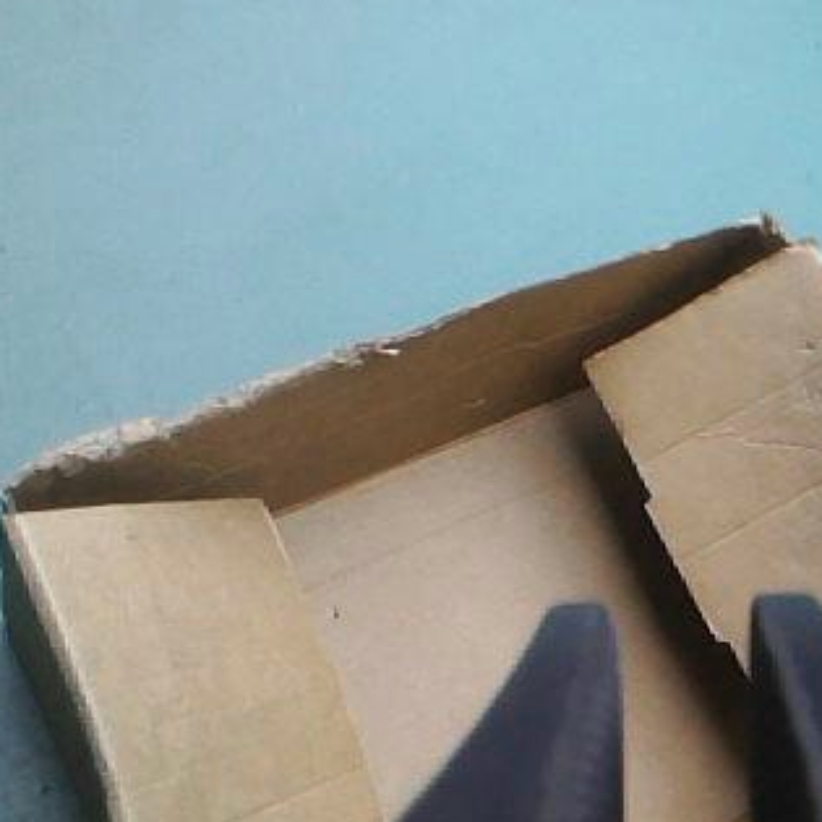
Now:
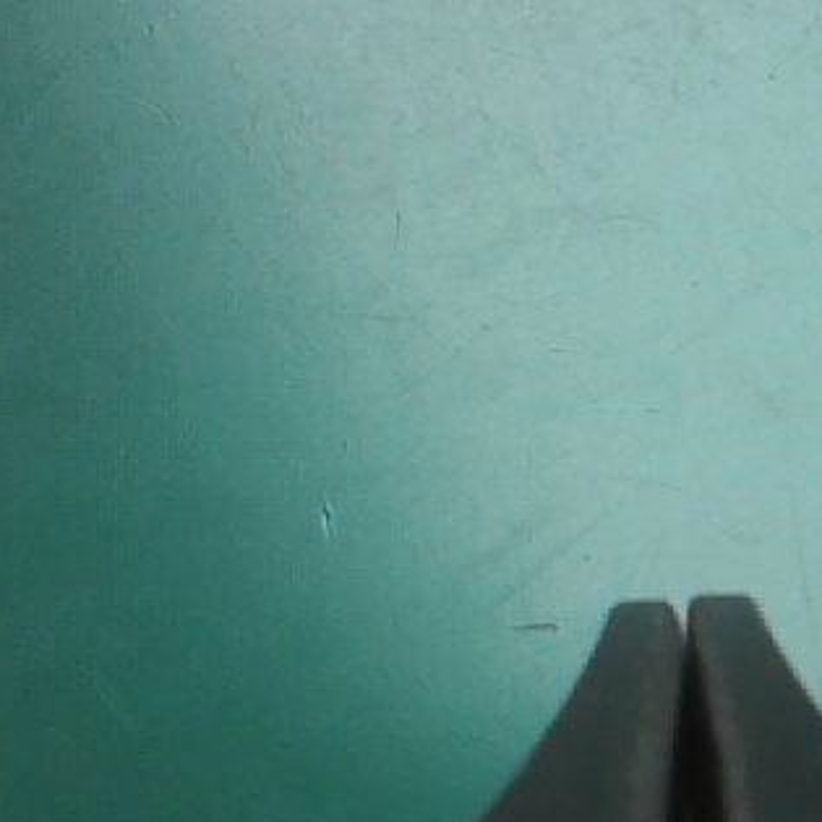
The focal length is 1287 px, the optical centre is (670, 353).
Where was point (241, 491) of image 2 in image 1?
out of view
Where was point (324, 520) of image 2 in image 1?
out of view
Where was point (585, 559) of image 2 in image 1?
out of view
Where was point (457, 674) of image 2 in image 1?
out of view
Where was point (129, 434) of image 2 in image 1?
out of view
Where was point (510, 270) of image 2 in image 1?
out of view
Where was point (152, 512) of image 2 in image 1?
out of view
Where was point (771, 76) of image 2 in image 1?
out of view
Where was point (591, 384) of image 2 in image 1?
out of view
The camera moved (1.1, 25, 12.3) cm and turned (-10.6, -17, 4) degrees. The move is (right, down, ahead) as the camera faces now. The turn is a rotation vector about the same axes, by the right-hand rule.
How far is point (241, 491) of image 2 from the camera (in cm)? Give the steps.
In image 1: out of view, so can't triangulate
Depth ≈ 27.8 cm
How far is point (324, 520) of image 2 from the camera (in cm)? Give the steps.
In image 1: out of view, so can't triangulate
Depth ≈ 27.9 cm
